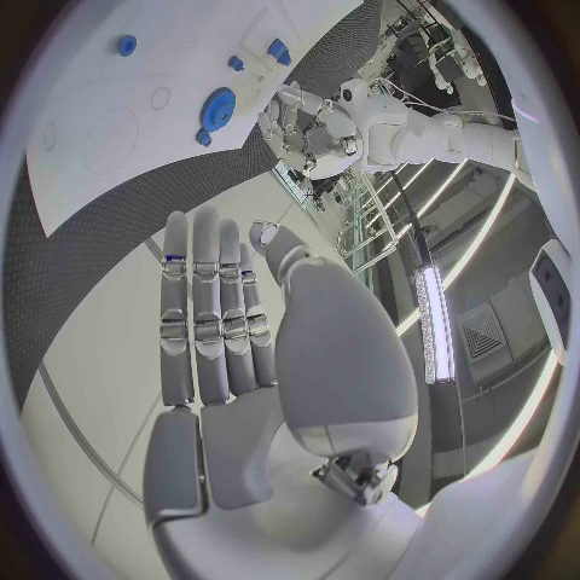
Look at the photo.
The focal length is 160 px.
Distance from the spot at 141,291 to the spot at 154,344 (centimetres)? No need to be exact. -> 27 centimetres
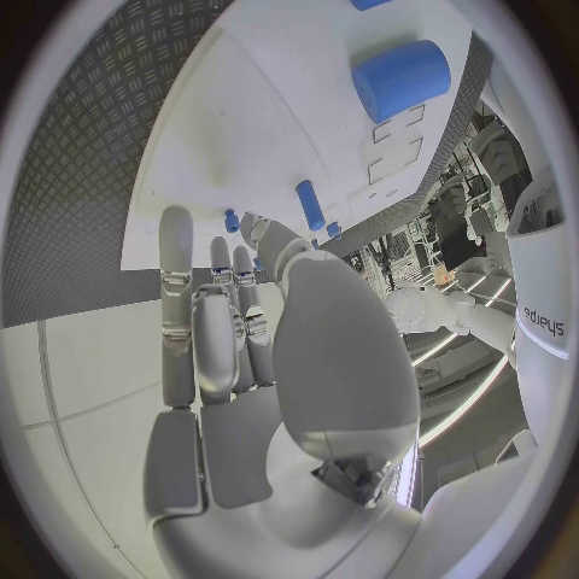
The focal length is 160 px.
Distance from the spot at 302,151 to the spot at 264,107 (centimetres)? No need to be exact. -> 5 centimetres
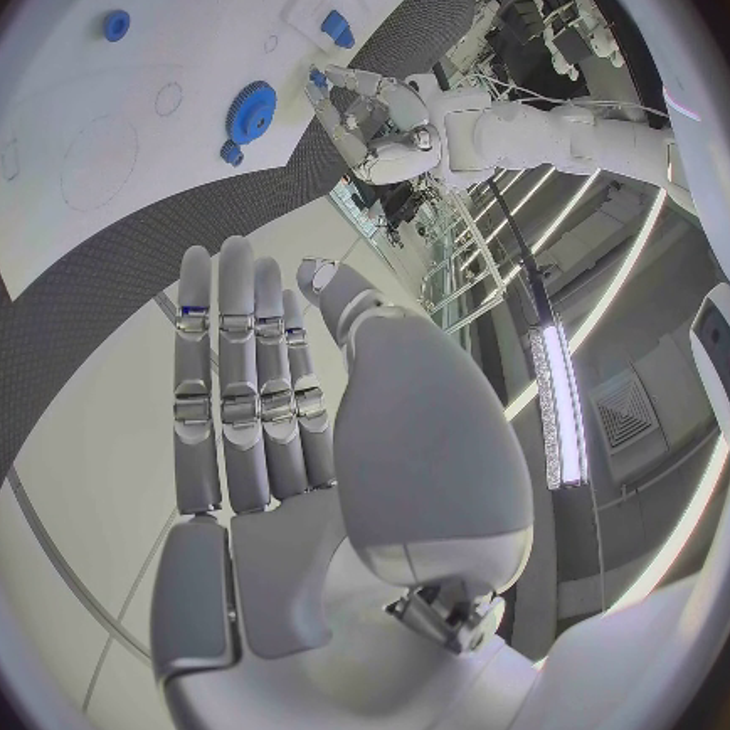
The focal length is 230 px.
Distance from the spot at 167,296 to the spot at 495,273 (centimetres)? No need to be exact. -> 165 centimetres
